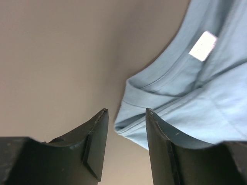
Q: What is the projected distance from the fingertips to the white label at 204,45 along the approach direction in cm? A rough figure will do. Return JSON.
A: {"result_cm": 6}
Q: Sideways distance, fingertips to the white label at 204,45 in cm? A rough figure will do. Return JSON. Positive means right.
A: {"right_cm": 8}
